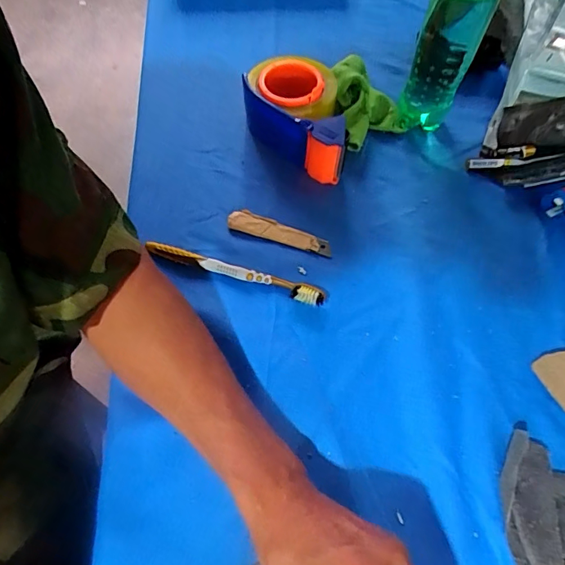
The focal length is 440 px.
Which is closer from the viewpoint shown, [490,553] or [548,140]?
[490,553]

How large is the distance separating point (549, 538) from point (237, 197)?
402 mm

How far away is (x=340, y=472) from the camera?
343 mm

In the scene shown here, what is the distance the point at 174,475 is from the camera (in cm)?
34.6

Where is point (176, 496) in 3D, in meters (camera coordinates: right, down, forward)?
(-0.082, 0.166, 0.340)

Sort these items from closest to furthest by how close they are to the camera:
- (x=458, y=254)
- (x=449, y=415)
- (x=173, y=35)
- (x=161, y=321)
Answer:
(x=161, y=321)
(x=449, y=415)
(x=458, y=254)
(x=173, y=35)

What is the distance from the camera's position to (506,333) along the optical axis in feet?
1.33

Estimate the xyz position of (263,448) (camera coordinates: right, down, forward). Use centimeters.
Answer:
(-1.4, 11.7, 30.9)

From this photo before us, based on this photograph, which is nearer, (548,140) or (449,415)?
(449,415)

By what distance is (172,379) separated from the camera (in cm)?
32.7

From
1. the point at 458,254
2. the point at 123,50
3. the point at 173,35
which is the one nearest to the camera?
the point at 458,254

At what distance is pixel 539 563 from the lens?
1.019 ft

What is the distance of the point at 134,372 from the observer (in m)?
0.34

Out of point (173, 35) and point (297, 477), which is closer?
point (297, 477)

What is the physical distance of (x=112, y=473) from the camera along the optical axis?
0.34m

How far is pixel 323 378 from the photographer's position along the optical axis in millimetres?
384

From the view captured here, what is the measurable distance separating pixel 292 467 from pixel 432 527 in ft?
0.40

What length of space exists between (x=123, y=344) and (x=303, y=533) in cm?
18.6

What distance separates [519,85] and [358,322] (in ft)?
1.26

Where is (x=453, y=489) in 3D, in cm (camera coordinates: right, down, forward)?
(13.4, 16.2, 34.3)

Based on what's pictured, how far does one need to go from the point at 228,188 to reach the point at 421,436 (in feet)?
1.03

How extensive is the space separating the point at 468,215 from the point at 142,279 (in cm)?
33.7

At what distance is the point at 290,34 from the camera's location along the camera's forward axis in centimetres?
64.3
